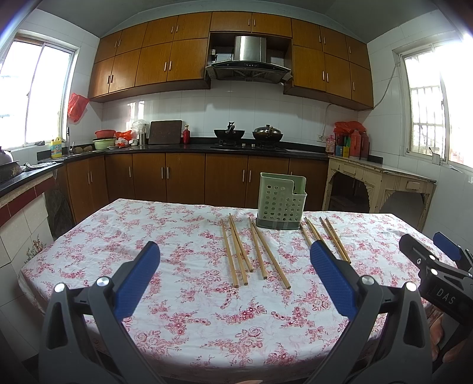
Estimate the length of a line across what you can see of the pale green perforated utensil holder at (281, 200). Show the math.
Physical size ≈ 12.6 cm
Edges: (258, 199), (304, 204)
Size in the image = √((304 - 258)² + (204 - 199)²) = 46 px
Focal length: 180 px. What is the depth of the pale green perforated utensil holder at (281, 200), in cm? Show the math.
Distance = focal length × physical size / size in the image = 180 × 12.6 / 46 = 49.3 cm
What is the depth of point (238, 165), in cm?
157.6
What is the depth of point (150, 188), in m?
1.634
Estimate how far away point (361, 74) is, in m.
1.440
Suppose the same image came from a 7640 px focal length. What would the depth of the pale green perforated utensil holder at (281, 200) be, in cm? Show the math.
Distance = focal length × physical size / size in the image = 7640 × 12.6 / 46 = 2092.7 cm
